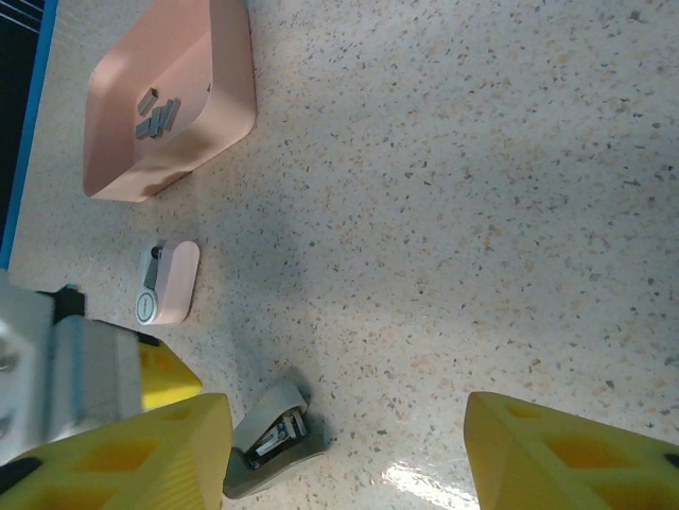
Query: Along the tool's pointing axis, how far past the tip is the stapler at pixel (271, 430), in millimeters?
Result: Looks like 91mm.
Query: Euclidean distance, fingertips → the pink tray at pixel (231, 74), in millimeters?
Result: Around 252mm to the pink tray at pixel (231, 74).
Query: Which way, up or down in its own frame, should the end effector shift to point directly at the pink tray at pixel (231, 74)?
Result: To aim directly at the pink tray at pixel (231, 74), the end effector must shift, in its own frame, up.
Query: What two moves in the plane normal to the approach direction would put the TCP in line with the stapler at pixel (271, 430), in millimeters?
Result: 40mm to the left and 109mm down should do it.
